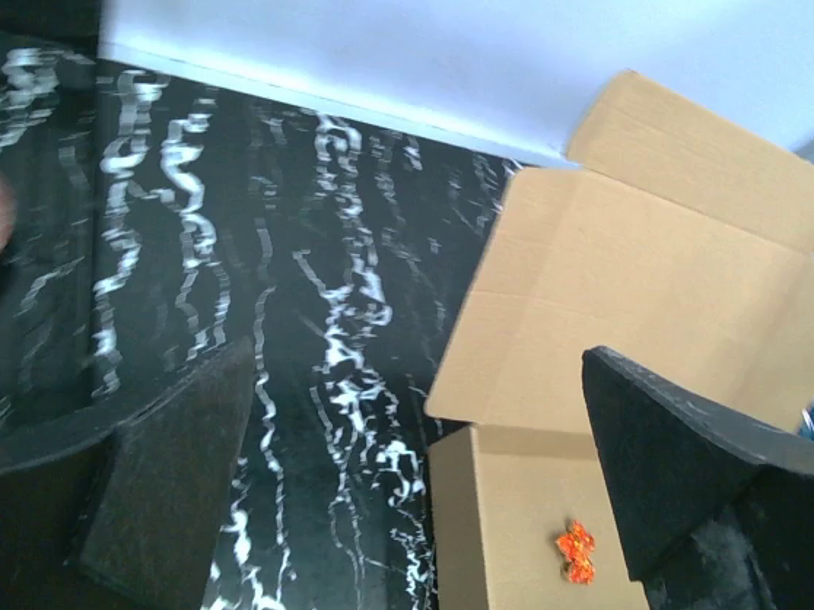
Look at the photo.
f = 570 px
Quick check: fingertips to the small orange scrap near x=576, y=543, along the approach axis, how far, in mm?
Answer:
52 millimeters
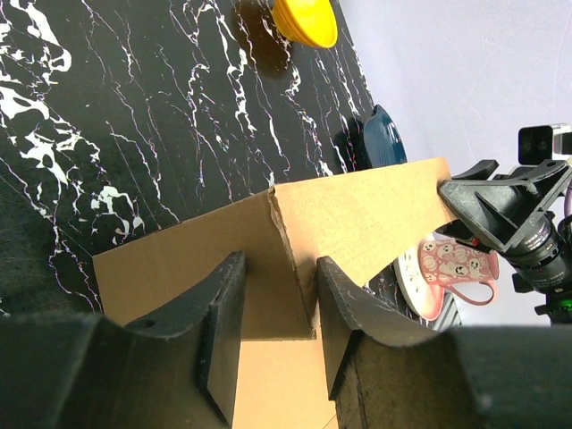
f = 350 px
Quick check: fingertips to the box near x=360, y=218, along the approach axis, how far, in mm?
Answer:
38 millimeters
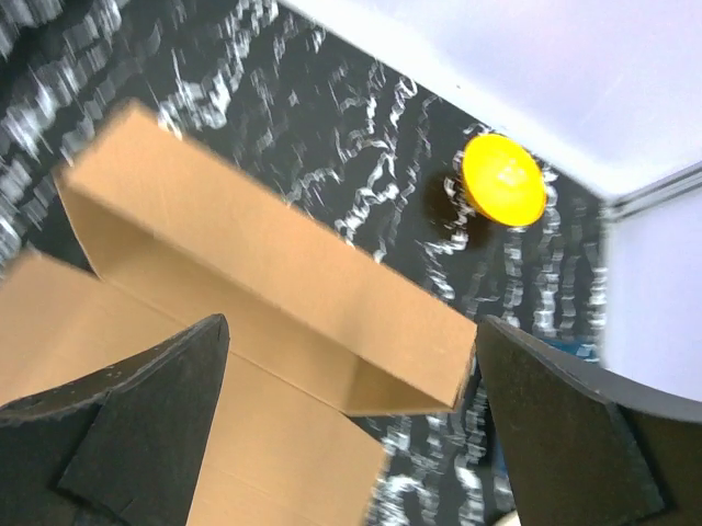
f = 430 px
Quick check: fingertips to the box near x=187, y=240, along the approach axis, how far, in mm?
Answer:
83 millimeters
